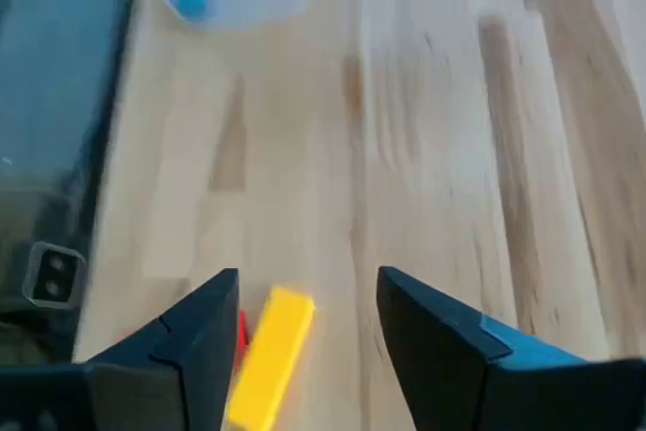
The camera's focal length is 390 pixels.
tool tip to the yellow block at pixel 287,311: 0.158 metres
